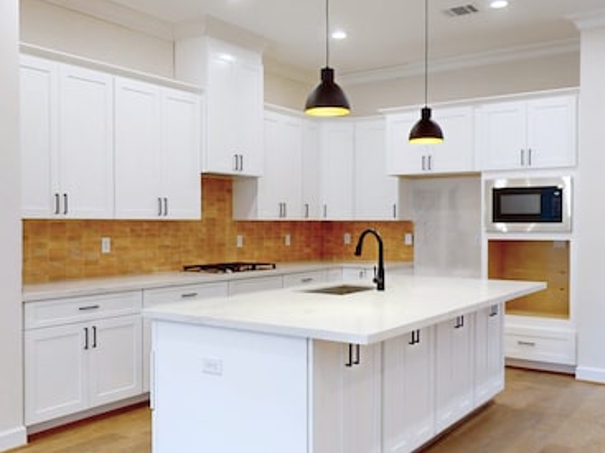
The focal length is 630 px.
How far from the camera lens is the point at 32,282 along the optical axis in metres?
4.21

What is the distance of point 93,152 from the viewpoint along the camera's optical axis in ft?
13.8

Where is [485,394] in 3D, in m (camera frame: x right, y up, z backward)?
(1.18, -1.09, -4.05)

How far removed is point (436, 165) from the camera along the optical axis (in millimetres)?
5790

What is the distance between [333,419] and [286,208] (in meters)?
3.67

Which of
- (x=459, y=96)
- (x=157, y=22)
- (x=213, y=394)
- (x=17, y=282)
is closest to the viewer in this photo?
(x=213, y=394)

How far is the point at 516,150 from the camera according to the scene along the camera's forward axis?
5321 millimetres

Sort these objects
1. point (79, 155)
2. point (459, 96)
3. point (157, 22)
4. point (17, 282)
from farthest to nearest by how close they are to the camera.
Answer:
point (459, 96) > point (157, 22) > point (79, 155) > point (17, 282)

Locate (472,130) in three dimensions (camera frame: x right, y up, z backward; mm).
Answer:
(1503, 846, -5560)

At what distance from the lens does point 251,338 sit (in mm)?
2580

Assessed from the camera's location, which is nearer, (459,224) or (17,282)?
(17,282)

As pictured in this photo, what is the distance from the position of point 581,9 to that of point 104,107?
11.8ft

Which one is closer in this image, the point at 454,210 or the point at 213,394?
the point at 213,394

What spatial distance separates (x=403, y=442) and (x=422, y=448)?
0.45 m

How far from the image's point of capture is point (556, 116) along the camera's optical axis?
5.13 meters

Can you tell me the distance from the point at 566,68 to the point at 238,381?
4.59m

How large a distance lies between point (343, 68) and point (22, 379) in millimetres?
4530

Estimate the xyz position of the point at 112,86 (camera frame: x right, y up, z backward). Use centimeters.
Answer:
(-131, 97, -435)

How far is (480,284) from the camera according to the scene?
404 cm

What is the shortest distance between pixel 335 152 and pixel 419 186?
0.94 metres

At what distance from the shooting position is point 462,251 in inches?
245

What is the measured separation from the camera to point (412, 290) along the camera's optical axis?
12.0 feet

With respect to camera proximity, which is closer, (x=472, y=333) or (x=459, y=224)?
(x=472, y=333)
